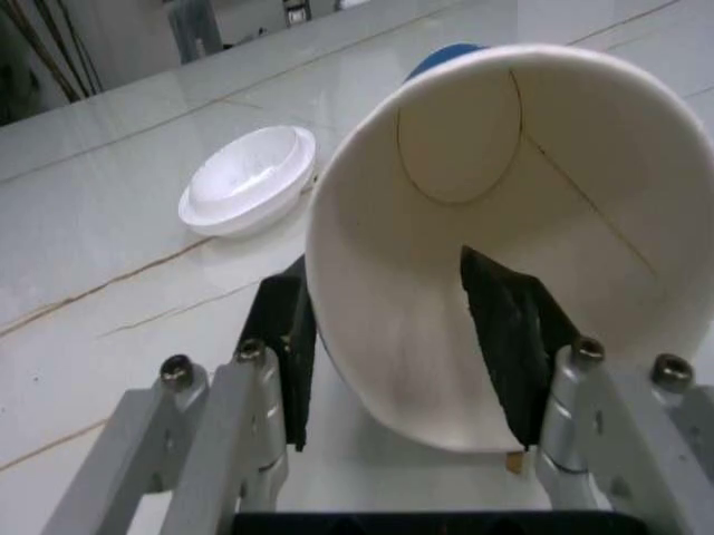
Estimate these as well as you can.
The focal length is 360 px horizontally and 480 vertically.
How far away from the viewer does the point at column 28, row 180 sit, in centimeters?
~43.9 cm
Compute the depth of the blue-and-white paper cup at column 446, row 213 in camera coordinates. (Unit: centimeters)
~15.5 cm
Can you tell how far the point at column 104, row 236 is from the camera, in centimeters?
~27.7 cm
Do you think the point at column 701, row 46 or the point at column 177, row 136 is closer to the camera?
The point at column 701, row 46
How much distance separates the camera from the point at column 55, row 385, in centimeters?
~17.8 cm
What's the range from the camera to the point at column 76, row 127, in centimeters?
~57.4 cm
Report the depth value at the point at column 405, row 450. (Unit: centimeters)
~11.5 cm
